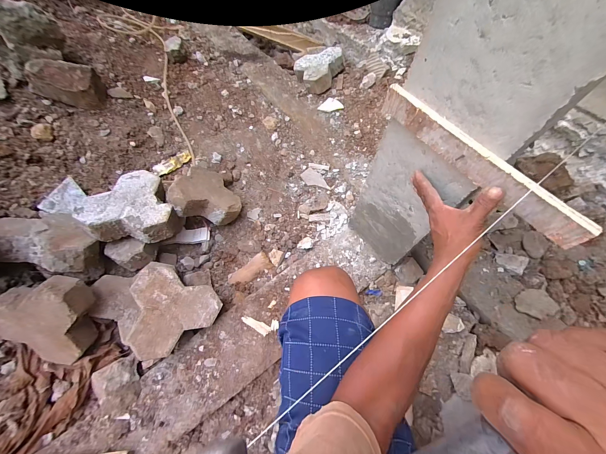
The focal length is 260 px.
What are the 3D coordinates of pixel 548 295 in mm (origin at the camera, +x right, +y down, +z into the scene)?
(647, 180, 687)

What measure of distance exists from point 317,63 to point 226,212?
741 mm

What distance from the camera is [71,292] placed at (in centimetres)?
54.6

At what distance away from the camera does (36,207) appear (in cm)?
69.9

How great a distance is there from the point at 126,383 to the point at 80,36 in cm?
122.9

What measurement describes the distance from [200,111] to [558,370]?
44.93 inches

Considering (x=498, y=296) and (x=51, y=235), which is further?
(x=498, y=296)

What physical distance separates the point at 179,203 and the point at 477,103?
64.6 centimetres

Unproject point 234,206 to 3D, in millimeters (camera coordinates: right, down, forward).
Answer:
(-196, -59, 745)

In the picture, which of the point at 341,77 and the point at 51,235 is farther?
the point at 341,77

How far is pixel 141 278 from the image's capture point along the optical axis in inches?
23.31

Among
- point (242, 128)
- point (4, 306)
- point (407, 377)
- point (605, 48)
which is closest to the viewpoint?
point (605, 48)

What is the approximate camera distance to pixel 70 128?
0.865 meters

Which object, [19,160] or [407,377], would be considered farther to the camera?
[19,160]

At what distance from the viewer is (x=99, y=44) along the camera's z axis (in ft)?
3.293

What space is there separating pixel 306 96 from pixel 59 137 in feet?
2.847

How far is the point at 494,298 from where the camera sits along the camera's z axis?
69.9 cm

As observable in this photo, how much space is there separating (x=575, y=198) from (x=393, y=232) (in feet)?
2.007

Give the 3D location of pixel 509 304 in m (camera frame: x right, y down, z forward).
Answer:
(0.549, 0.207, 0.692)

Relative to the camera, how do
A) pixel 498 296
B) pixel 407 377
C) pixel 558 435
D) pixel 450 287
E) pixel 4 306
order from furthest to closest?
pixel 498 296 → pixel 4 306 → pixel 450 287 → pixel 407 377 → pixel 558 435

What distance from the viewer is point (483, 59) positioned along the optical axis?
28.8cm

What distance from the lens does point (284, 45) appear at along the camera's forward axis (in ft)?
4.209

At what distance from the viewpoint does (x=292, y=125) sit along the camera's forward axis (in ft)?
3.279
